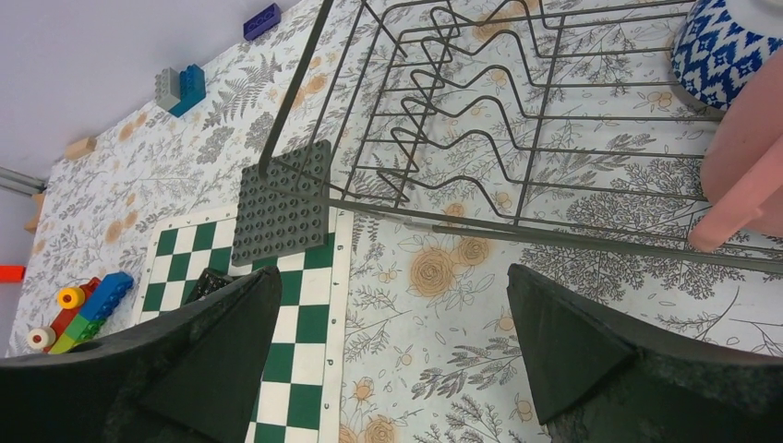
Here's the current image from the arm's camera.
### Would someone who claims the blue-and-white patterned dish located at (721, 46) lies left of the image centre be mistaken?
Yes

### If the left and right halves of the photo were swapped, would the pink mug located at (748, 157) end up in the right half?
No

